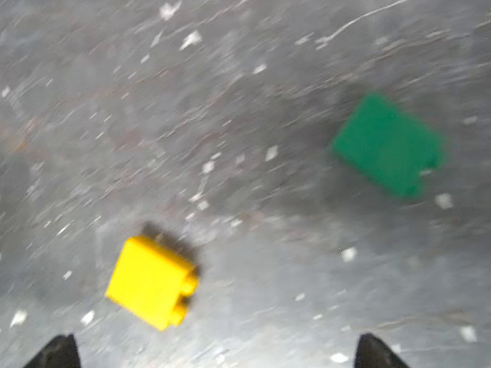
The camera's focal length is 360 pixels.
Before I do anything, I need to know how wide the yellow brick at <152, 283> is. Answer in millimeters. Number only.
42

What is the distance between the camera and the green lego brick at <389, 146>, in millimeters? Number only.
168

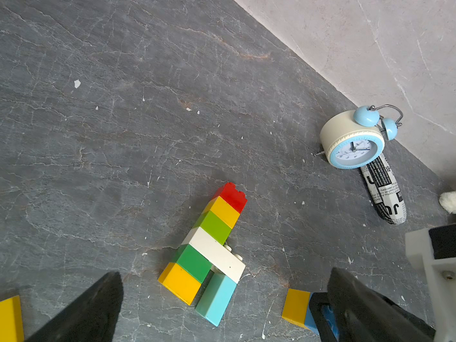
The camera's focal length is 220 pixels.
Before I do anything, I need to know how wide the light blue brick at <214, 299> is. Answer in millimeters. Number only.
27

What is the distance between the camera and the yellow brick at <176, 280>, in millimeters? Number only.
197

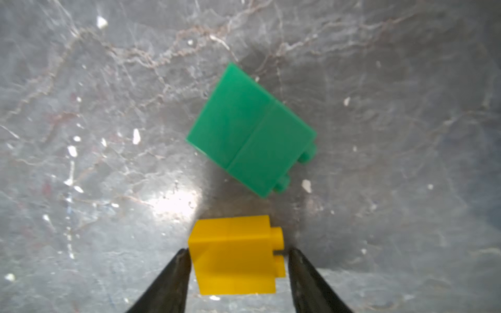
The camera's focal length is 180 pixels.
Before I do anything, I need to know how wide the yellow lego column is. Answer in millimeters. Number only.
39

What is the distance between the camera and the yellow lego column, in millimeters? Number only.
81

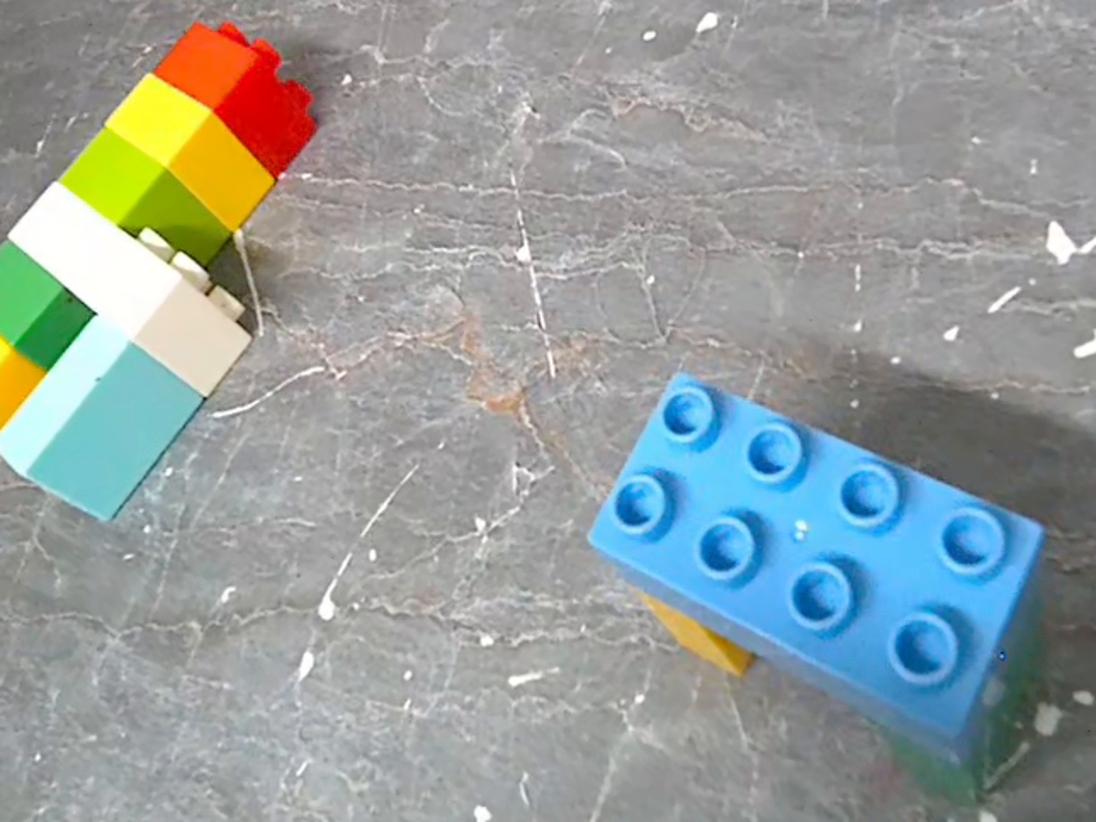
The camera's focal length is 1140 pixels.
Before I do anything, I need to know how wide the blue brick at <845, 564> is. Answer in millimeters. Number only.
32

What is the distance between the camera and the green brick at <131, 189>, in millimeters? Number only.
299

